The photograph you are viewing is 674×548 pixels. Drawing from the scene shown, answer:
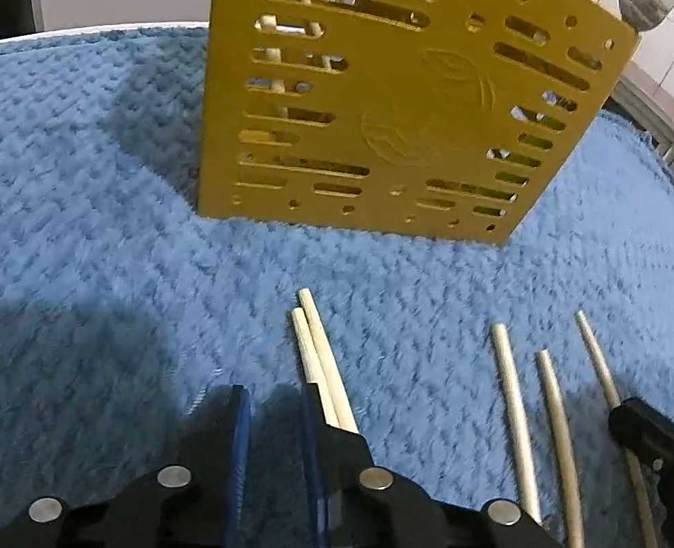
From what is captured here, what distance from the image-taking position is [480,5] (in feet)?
0.336

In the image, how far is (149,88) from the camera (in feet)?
0.677

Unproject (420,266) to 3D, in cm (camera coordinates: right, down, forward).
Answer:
(3.6, -0.3, 18.1)

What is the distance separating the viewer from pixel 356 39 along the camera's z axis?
11.0cm

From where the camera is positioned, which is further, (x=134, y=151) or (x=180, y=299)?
(x=134, y=151)

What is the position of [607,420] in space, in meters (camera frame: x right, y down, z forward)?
(0.134, 0.067, 0.164)

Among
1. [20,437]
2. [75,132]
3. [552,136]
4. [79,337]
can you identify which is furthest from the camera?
[75,132]

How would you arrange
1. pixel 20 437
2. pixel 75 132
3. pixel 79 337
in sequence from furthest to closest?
1. pixel 75 132
2. pixel 79 337
3. pixel 20 437

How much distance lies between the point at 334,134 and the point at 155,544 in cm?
12.9

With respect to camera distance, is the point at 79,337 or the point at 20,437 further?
the point at 79,337

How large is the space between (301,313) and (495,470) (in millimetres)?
94

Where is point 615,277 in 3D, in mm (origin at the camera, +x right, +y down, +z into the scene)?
(183, 0, 231)

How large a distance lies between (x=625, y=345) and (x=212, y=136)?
23.6cm

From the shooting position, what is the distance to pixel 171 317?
0.134 meters

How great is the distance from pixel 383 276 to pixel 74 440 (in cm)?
12.9

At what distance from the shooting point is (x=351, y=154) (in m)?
0.147

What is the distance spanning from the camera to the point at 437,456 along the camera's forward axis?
134 mm

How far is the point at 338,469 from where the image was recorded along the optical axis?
0.261 feet

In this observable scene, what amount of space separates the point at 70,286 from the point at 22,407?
0.157 ft

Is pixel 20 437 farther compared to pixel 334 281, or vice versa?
pixel 334 281

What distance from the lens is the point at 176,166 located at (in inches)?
6.92

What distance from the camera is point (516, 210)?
18.5 cm
